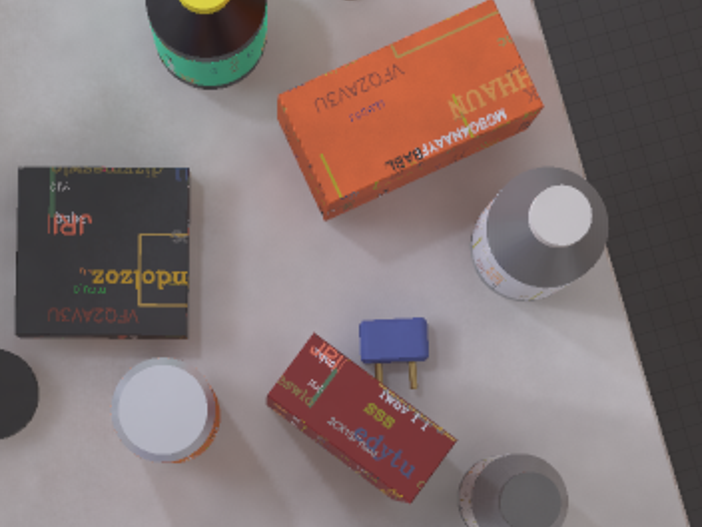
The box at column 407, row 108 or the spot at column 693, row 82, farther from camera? spot at column 693, row 82
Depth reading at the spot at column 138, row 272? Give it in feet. 4.3
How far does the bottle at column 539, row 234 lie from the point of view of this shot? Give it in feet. 3.8
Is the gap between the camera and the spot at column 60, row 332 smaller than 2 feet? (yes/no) no
